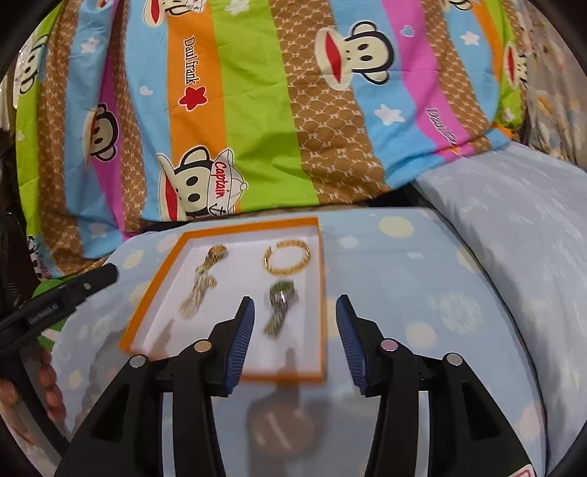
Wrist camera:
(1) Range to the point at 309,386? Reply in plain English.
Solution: About 15.7 centimetres.
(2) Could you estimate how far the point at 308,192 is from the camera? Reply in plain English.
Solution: It's 42.7 centimetres away.
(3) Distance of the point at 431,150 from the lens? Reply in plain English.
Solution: It's roughly 35.7 centimetres from the lens.
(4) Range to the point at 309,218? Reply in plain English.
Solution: About 29.7 centimetres.
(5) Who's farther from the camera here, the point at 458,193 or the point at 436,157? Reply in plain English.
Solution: The farther one is the point at 436,157.
